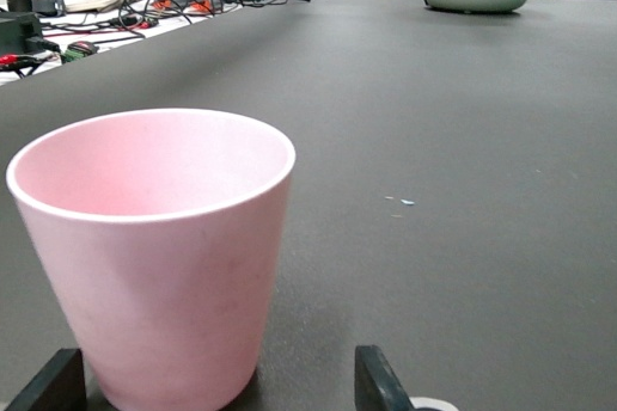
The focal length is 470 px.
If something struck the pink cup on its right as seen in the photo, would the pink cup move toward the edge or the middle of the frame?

the edge

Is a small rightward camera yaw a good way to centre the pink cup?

no

